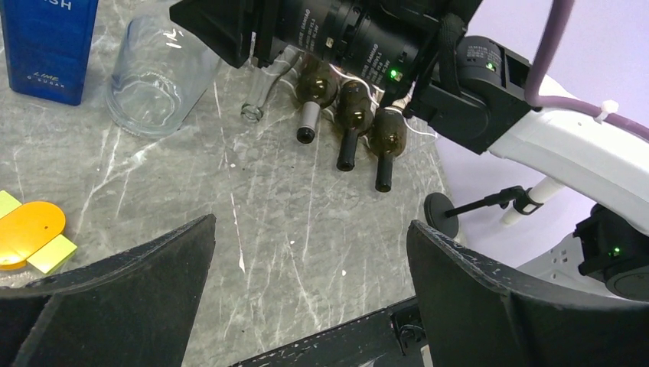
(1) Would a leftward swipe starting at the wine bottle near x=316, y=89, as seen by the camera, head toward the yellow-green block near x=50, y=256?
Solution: yes
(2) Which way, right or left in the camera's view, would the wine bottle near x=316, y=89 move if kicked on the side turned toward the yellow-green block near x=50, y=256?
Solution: right
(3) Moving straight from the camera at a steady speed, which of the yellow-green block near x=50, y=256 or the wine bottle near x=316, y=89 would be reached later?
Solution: the wine bottle
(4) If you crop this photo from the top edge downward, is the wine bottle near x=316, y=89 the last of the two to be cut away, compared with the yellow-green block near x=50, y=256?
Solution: no
